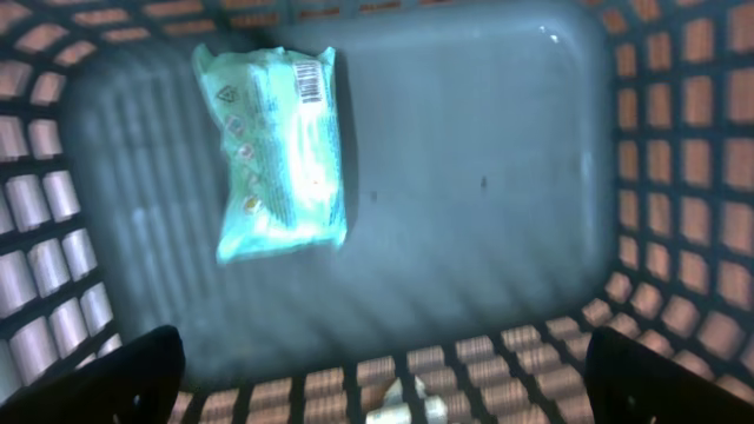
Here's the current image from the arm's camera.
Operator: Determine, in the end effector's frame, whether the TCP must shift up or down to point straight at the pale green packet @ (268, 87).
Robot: Up.
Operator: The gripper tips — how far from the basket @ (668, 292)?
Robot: 245 millimetres.
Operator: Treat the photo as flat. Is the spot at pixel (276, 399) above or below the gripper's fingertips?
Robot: Below.
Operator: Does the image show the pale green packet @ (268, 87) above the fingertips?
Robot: Yes.
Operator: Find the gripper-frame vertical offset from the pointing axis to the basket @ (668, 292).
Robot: Down by 84 millimetres.
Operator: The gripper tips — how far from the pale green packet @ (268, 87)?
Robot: 178 millimetres.
